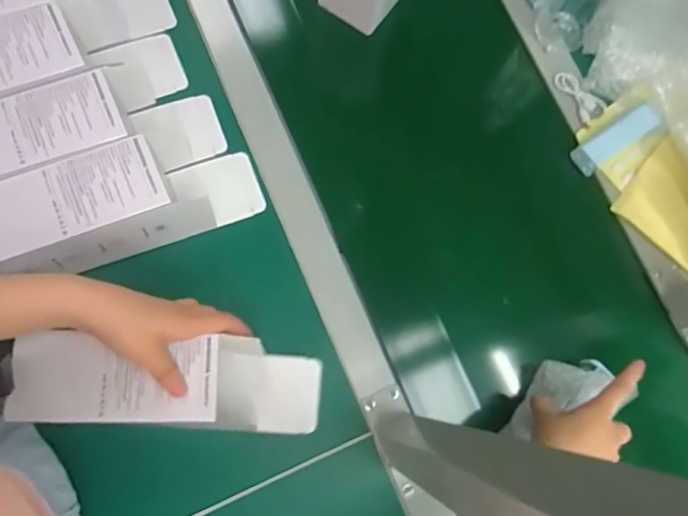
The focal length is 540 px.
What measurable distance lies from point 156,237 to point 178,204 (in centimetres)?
5.0

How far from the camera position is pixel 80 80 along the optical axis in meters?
0.486

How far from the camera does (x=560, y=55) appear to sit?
2.058 ft

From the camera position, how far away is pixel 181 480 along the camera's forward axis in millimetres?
492

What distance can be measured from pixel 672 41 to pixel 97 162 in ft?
2.042

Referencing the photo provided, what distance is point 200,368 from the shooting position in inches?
17.31

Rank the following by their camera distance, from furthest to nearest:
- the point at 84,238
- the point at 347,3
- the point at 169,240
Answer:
the point at 347,3
the point at 169,240
the point at 84,238

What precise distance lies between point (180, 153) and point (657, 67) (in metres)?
0.532

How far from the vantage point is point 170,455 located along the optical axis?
0.495m

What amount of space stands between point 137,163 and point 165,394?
202 mm

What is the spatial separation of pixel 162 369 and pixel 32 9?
1.177 ft

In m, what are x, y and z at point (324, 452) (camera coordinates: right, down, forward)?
(-0.018, 0.183, 0.508)

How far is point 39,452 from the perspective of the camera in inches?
16.88

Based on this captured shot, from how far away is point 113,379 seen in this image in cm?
43.2

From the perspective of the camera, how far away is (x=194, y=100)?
56.8 centimetres

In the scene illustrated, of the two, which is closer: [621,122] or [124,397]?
[124,397]

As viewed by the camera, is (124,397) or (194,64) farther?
(194,64)

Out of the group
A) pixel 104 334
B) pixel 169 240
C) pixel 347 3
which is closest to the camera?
pixel 104 334

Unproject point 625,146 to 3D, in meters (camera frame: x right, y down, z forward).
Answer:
(0.316, -0.125, 0.606)

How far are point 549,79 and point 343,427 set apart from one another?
45.3 cm

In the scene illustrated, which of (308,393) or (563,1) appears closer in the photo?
(308,393)

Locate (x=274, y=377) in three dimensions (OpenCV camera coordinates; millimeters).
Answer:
(-65, 112, 507)

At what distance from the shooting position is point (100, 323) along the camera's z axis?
394 millimetres
